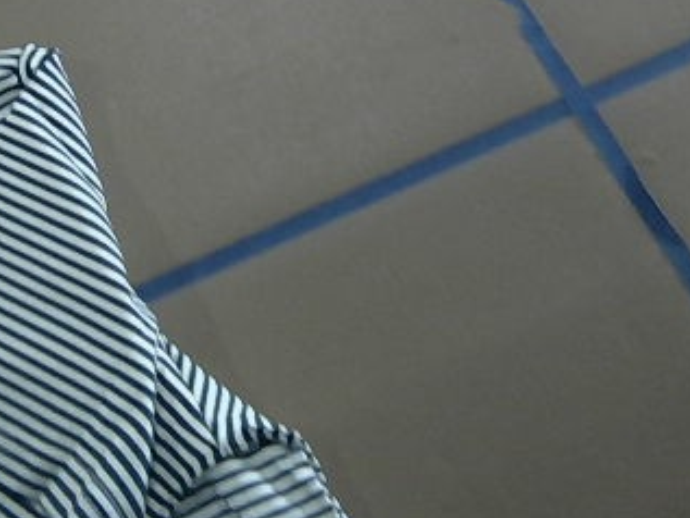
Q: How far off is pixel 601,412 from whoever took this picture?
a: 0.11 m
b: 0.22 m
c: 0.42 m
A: c: 0.42 m
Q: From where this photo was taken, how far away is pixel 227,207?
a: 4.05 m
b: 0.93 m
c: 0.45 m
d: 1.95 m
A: c: 0.45 m
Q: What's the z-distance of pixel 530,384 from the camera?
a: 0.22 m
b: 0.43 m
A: b: 0.43 m
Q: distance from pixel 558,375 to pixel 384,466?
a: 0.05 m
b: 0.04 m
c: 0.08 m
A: c: 0.08 m
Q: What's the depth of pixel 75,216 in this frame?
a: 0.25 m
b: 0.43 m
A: b: 0.43 m
